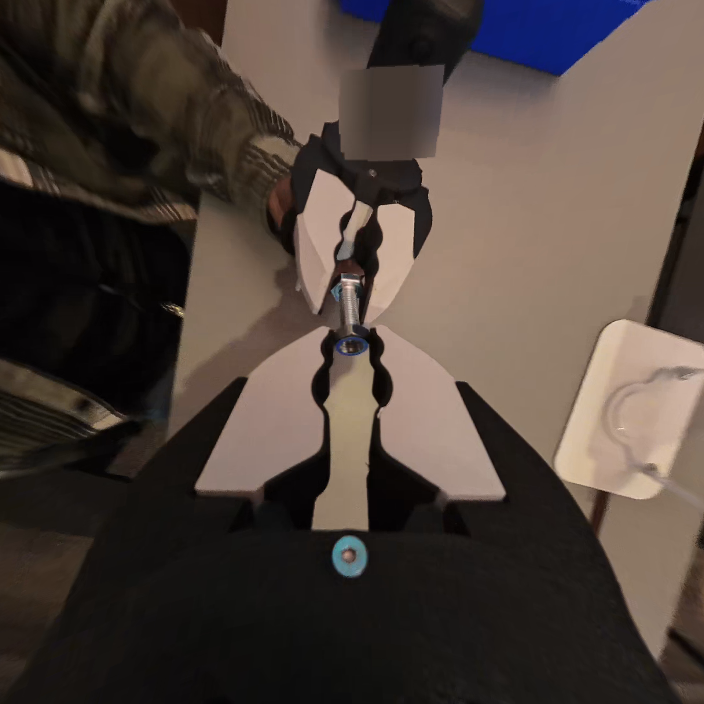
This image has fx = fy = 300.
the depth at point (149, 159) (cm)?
41.8
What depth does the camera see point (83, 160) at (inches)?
11.0
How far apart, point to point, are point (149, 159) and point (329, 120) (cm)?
27.5
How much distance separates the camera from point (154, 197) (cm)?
34.6
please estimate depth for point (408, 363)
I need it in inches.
4.1
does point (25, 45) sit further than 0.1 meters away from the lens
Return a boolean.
true
